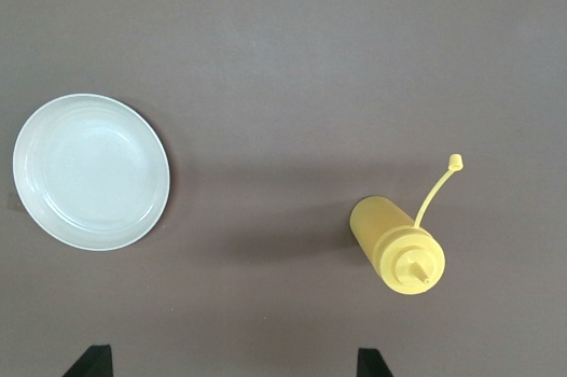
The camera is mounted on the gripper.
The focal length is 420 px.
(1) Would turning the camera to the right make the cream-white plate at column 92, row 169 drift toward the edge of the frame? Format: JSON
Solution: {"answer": "yes"}
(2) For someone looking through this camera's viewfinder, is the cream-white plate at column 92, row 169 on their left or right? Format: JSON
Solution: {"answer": "left"}
